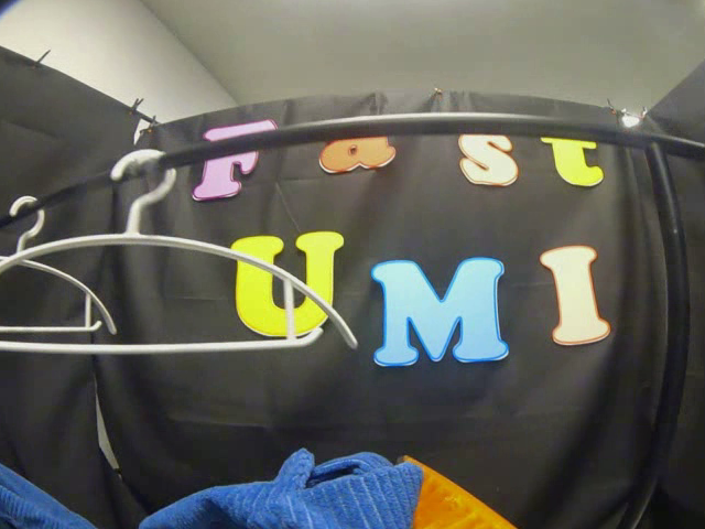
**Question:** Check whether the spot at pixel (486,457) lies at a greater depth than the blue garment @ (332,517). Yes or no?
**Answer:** yes

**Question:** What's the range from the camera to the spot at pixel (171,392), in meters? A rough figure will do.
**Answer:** 0.75 meters

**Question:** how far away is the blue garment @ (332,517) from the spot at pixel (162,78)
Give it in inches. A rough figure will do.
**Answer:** 97 inches

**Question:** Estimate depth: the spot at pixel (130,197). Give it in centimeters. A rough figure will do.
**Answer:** 98 centimeters

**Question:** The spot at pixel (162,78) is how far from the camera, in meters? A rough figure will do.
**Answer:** 1.67 meters

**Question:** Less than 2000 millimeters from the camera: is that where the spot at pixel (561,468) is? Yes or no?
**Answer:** yes

